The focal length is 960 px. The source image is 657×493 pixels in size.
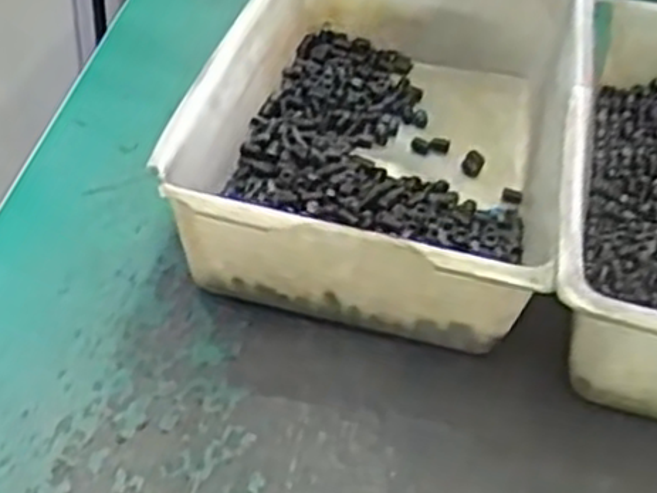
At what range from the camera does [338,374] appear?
0.327m

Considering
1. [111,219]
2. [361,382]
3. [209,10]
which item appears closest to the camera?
[361,382]

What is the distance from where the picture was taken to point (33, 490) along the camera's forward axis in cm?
28.6

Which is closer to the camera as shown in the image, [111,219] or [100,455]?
[100,455]

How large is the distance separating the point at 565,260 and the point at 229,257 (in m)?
0.111

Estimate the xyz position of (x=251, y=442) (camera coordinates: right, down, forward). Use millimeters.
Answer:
(-24, 62, 304)

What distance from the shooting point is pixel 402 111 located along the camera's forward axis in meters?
0.435

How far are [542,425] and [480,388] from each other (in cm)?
2.3

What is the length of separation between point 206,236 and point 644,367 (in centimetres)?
14.3

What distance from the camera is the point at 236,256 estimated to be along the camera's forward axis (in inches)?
12.77

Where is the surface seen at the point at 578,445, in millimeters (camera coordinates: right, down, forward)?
(78, 62, 307)

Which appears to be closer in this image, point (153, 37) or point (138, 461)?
point (138, 461)

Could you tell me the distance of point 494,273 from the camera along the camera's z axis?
0.956ft

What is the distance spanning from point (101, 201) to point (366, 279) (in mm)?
130

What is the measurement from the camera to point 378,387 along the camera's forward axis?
32.4cm

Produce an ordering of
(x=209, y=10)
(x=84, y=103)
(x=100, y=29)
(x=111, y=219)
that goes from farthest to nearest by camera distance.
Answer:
(x=100, y=29)
(x=209, y=10)
(x=84, y=103)
(x=111, y=219)

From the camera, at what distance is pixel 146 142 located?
0.415 m

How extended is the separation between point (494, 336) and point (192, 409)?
102 mm

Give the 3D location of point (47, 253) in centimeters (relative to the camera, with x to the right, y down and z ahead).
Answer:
(-10.9, 0.3, 36.8)

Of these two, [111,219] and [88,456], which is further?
[111,219]

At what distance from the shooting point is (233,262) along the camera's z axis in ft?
1.077

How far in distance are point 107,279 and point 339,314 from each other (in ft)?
0.294

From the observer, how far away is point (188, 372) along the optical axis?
1.060ft
